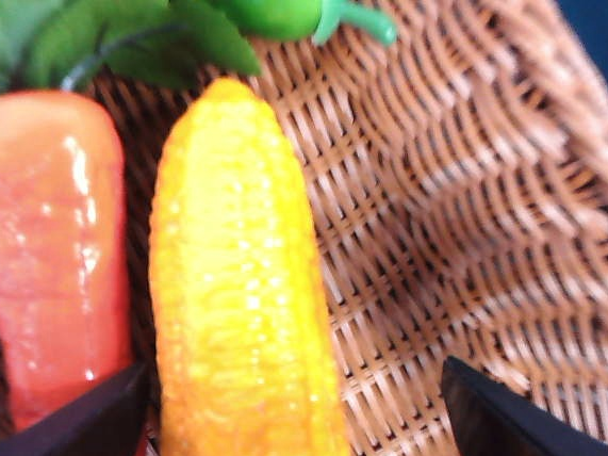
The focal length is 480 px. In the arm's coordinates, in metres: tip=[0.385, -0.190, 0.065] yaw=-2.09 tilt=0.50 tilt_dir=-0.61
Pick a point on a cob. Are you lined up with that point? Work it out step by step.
Cob: pixel (291, 449)
Where the gripper would land: (301, 372)
Offset right in the picture ≈ -0.003 m
Offset up in the picture ≈ -0.015 m
Picture right, in the arm's axes = (cos(yaw), sin(yaw)) = (cos(-2.09), sin(-2.09)) = (-0.496, -0.868)
Picture up, in the arm's axes = (-sin(yaw), cos(yaw)) = (0.868, -0.496)
Move = offset right * picture right + offset up * picture up = -0.003 * (-0.496, -0.868) + (-0.015) * (0.868, -0.496) = (-0.012, 0.010) m
New position = tip + move = (0.385, -0.190) + (-0.012, 0.010) = (0.373, -0.180) m
Distance to move = sqrt((-0.012)^2 + 0.010^2) = 0.016 m
Lined up (within 0.02 m)? 0.016 < 0.02, so yes
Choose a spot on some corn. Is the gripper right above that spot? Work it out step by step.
Corn: pixel (237, 321)
Where the gripper would land: (301, 372)
Offset right in the picture ≈ -0.015 m
Offset up in the picture ≈ 0.012 m
Picture right, in the arm's axes = (cos(yaw), sin(yaw)) = (cos(-2.09), sin(-2.09)) = (-0.496, -0.868)
Picture up, in the arm's axes = (-sin(yaw), cos(yaw)) = (0.868, -0.496)
Move = offset right * picture right + offset up * picture up = -0.015 * (-0.496, -0.868) + 0.012 * (0.868, -0.496) = (0.018, 0.007) m
New position = tip + move = (0.385, -0.190) + (0.018, 0.007) = (0.403, -0.183) m
Distance to move = sqrt(0.018^2 + 0.007^2) = 0.019 m
Lined up (within 0.02 m)? 0.019 < 0.02, so yes
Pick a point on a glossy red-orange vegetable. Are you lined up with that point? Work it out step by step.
Glossy red-orange vegetable: pixel (39, 234)
Where the gripper would land: (301, 372)
Offset right in the picture ≈ -0.062 m
Offset up in the picture ≈ 0.034 m
Picture right, in the arm's axes = (cos(yaw), sin(yaw)) = (cos(-2.09), sin(-2.09)) = (-0.496, -0.868)
Picture up, in the arm's axes = (-sin(yaw), cos(yaw)) = (0.868, -0.496)
Move = offset right * picture right + offset up * picture up = -0.062 * (-0.496, -0.868) + 0.034 * (0.868, -0.496) = (0.060, 0.037) m
New position = tip + move = (0.385, -0.190) + (0.060, 0.037) = (0.445, -0.153) m
Distance to move = sqrt(0.060^2 + 0.037^2) = 0.070 m
Lined up (within 0.02 m)? 0.070 >= 0.02, so no
